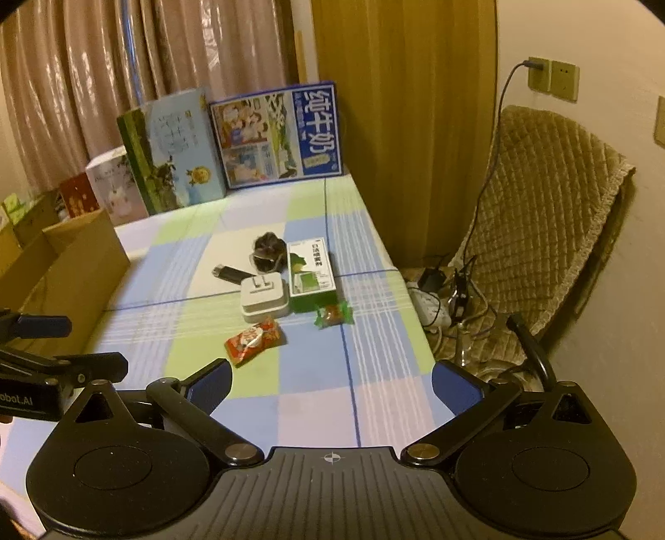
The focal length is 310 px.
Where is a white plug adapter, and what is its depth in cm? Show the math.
Pixel: (264, 295)
Opposite edges: (240, 302), (288, 292)
Span in the image = sqrt((288 - 240)^2 + (302 - 292)^2) = 49 px
True span: about 6.1 cm
Depth = focal length * true span / span in the image = 310 * 6.1 / 49 = 38.6 cm
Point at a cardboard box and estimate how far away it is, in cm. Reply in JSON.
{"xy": [70, 271], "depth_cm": 34.5}
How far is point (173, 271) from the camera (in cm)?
48.5
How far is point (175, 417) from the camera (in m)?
0.07
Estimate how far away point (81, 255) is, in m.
0.37
